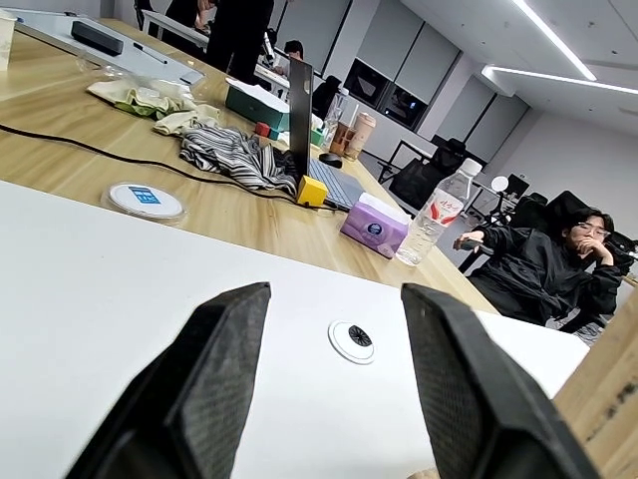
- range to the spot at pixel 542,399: 5.5 centimetres
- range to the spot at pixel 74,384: 18.1 centimetres
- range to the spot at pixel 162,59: 106.0 centimetres
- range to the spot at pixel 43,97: 45.6 centimetres
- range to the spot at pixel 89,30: 77.2 centimetres
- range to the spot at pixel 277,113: 92.1 centimetres
